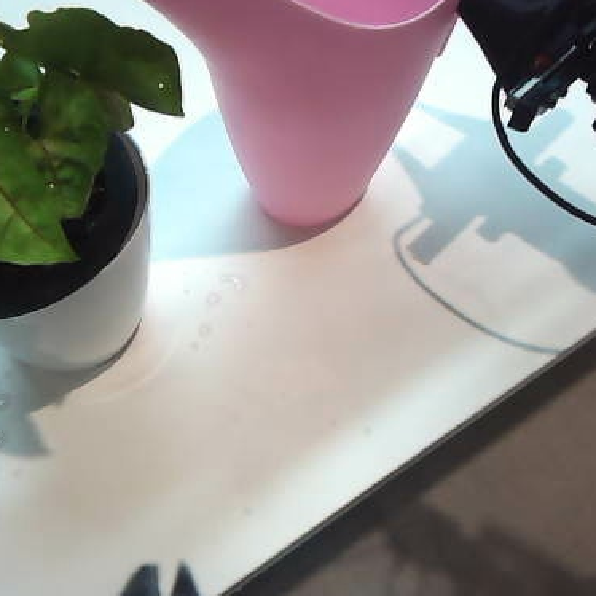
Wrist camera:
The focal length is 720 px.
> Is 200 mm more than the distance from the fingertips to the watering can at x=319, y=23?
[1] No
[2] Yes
[1]
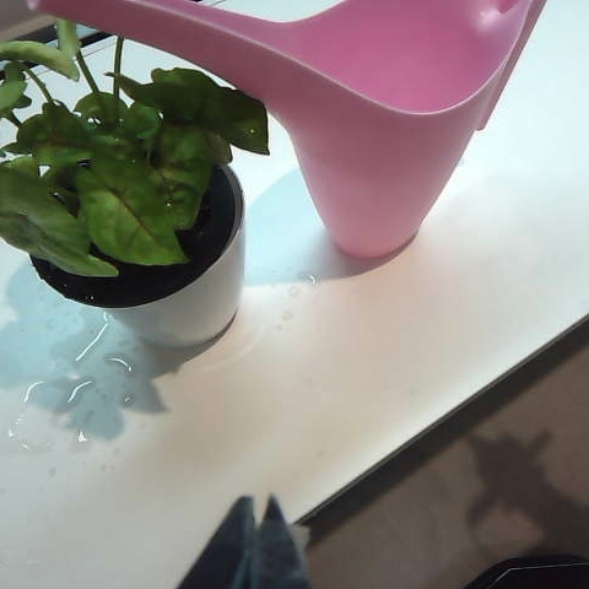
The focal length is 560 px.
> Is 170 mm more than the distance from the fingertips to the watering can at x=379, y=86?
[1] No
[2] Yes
[1]
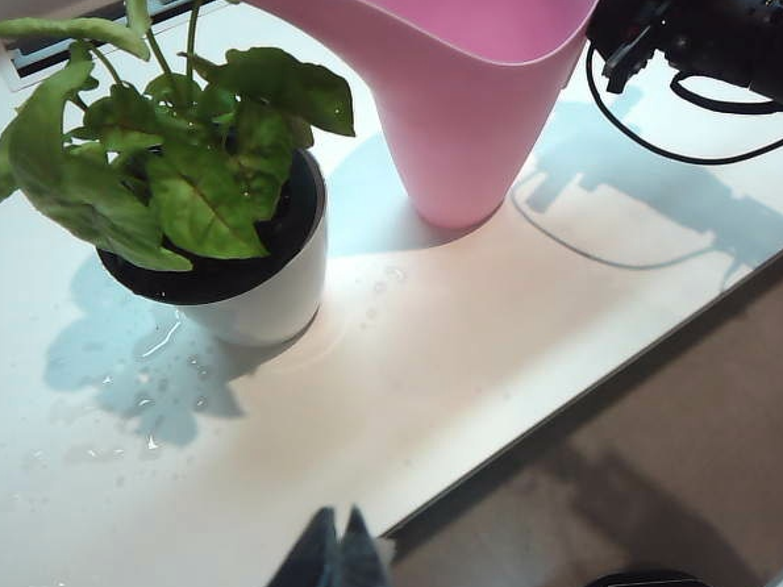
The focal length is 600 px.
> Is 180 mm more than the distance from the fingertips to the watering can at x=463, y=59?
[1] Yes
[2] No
[2]
